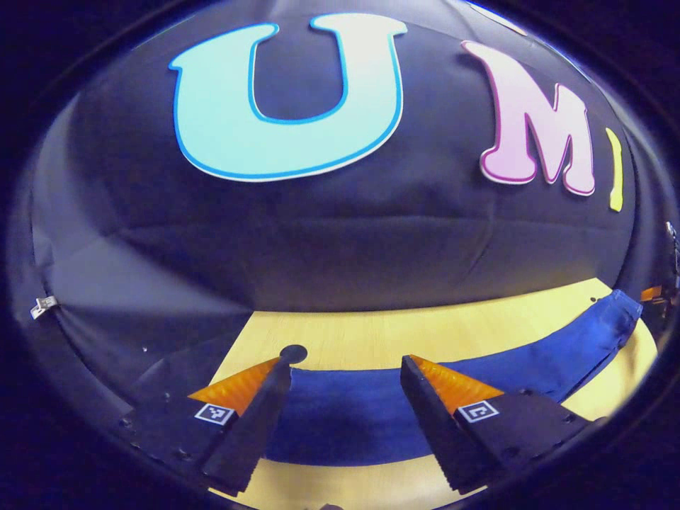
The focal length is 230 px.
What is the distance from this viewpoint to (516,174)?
0.787 feet

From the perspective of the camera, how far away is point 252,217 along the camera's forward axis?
12.00 inches

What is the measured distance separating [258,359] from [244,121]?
0.43 metres

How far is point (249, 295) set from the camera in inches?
17.02

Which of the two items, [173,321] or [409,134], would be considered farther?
[173,321]

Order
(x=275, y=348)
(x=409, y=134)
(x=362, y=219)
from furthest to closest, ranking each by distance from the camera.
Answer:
1. (x=275, y=348)
2. (x=362, y=219)
3. (x=409, y=134)

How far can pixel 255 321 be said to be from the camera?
1.509ft

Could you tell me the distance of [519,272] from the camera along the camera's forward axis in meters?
0.37

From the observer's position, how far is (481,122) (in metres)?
0.21

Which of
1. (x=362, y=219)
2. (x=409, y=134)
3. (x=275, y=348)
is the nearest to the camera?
(x=409, y=134)

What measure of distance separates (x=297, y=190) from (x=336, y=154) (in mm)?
72

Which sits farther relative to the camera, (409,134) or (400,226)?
(400,226)

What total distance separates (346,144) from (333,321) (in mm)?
366

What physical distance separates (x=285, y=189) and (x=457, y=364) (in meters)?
0.40

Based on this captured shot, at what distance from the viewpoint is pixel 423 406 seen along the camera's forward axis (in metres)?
0.09

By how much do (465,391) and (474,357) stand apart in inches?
12.20

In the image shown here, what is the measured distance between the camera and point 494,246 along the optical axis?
32.8 centimetres

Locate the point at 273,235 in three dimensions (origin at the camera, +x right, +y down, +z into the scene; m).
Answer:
(-0.100, -0.033, 0.326)

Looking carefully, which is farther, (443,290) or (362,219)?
(443,290)

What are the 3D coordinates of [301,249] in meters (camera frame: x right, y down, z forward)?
(-0.060, -0.009, 0.345)

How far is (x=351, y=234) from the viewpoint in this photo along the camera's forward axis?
0.33 metres

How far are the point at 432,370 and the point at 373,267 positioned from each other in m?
0.26

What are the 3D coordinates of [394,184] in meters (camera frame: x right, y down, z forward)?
(0.070, -0.103, 0.272)
